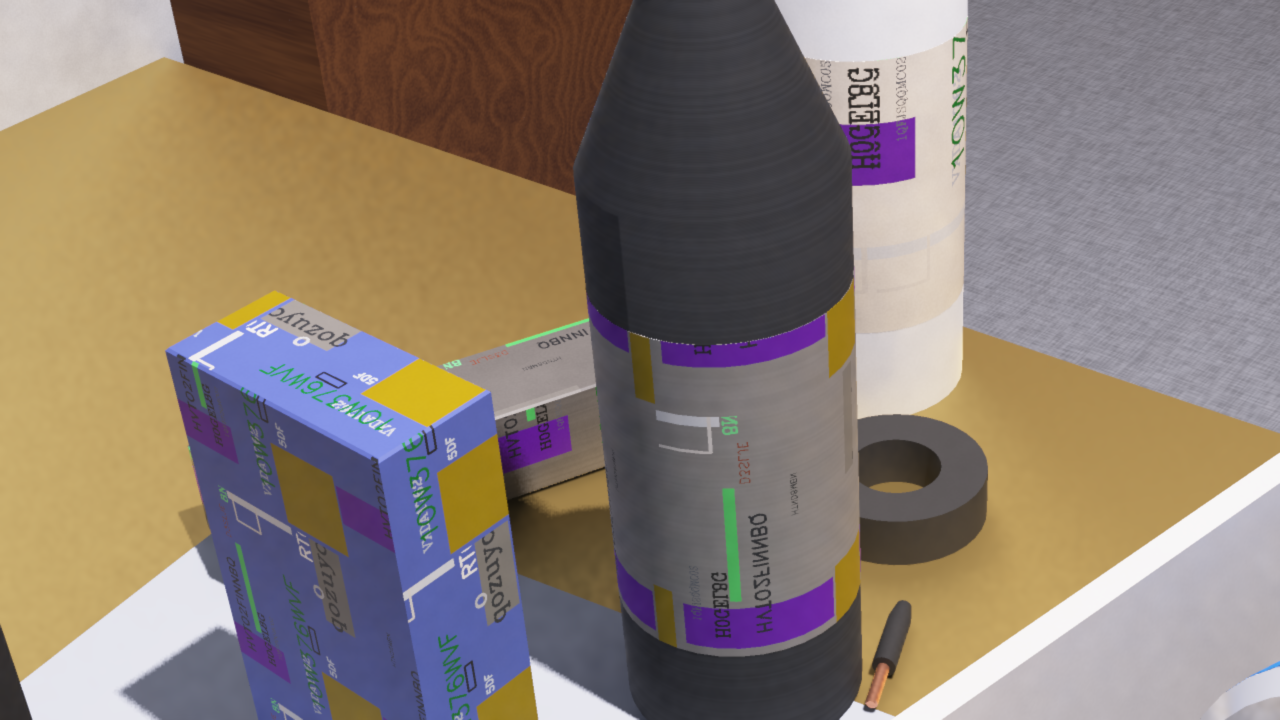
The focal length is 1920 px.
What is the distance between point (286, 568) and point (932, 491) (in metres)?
0.242

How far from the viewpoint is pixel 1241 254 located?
209.5cm

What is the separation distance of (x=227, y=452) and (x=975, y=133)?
77.30 inches

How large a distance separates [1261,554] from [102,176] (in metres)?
0.700

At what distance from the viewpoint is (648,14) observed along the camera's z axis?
0.489 metres

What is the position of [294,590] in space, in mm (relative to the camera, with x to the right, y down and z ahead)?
(-96, 64, 533)

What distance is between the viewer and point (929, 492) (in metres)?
0.666

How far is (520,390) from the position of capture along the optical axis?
70.4 cm

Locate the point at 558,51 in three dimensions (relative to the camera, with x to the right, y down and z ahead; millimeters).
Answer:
(-88, -332, 2064)

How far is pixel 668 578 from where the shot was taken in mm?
562

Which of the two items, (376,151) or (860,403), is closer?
(860,403)

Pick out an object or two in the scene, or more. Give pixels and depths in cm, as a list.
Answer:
- plug (889, 649): 61.5 cm

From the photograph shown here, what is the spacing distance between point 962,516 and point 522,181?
1.135ft

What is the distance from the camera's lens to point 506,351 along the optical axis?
2.386ft

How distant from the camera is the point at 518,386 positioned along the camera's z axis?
706mm

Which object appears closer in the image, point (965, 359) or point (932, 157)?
point (932, 157)

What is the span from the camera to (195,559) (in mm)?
696

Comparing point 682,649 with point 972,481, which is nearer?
point 682,649
